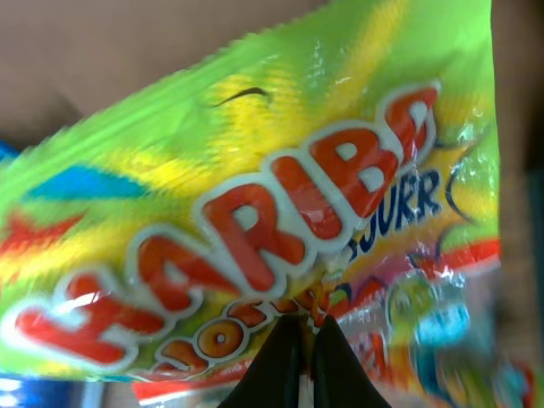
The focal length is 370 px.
Query: depth of the spot at pixel (103, 42)
Result: Approx. 0.175 m
Query: Depth of the spot at pixel (127, 95) from the viewer?
Result: Approx. 0.173 m
Query: Could you check if the spot at pixel (281, 359) is closer to the camera than 0.1 m?
Result: Yes
Query: How much distance separates the camera from the spot at pixel (332, 384)?
Result: Approx. 0.060 m
Query: i need the depth for the spot at pixel (92, 107)
Result: Approx. 0.175 m
Query: What is the depth value of the spot at pixel (54, 71)?
Result: Approx. 0.177 m
Query: How far is the spot at pixel (103, 42) from the spot at pixel (127, 95)?
Result: Approx. 0.028 m
